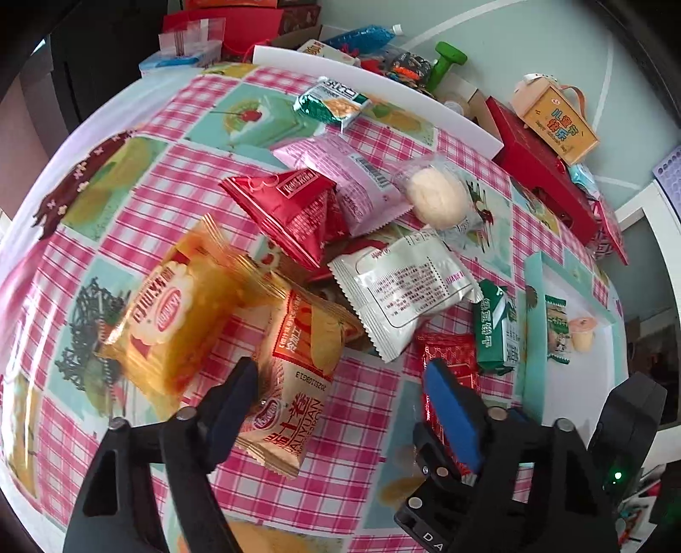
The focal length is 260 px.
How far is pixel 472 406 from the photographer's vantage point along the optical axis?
7.6 centimetres

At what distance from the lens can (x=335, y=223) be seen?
0.576 ft

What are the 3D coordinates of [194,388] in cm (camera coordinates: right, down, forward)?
(-8.7, 5.8, 13.2)

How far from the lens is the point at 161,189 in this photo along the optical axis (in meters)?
0.167

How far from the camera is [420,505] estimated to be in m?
0.091

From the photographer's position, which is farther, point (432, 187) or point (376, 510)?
point (432, 187)

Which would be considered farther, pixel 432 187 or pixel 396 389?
pixel 432 187

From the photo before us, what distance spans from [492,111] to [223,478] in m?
0.726

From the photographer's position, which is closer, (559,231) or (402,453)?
(402,453)

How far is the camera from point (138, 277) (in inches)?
5.61

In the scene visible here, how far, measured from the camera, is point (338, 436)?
146mm

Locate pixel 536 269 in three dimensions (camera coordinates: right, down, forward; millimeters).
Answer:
(218, -26, 228)

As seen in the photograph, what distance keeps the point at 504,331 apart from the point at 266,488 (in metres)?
0.196

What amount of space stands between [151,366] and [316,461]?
10.9 cm

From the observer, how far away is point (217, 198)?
0.583 ft

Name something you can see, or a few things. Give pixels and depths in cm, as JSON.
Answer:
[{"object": "wrapped bun", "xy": [434, 200], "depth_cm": 19.3}, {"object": "yellow packet", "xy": [170, 323], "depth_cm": 9.9}]

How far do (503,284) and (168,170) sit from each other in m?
0.341

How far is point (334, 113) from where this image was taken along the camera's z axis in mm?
213
